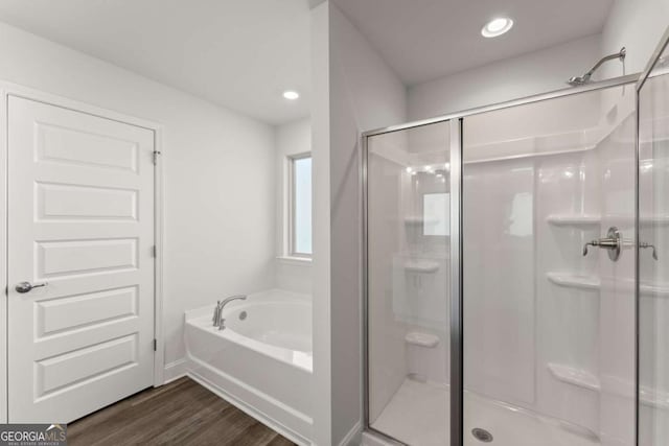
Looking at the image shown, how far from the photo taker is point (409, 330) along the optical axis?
5.63 ft

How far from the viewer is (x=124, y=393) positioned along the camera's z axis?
205 centimetres

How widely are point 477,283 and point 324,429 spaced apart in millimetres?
1159

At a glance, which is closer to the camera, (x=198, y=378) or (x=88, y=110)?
(x=88, y=110)

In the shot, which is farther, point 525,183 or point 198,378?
point 198,378

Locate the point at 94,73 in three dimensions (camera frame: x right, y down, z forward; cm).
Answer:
(-167, -104, 193)

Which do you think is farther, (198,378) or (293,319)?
(293,319)

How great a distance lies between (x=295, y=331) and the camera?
9.71ft

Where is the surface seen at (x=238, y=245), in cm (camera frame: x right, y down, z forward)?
(-101, 24, 294)

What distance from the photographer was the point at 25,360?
1660 mm

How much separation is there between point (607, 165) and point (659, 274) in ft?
2.41

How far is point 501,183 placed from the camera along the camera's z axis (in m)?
1.55

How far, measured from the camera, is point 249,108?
9.22ft

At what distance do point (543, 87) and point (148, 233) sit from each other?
3.10 meters

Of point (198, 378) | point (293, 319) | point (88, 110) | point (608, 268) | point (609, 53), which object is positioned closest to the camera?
point (608, 268)

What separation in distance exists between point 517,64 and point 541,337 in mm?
1845

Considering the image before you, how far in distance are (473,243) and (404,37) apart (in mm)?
1354

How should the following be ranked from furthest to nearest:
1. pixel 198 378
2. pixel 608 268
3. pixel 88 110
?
1. pixel 198 378
2. pixel 88 110
3. pixel 608 268

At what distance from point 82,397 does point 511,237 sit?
2.90m

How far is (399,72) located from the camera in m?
2.21

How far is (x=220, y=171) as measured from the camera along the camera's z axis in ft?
9.01

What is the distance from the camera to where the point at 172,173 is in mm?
2365

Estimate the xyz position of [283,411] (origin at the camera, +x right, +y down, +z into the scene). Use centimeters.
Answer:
(-32, 117, 173)
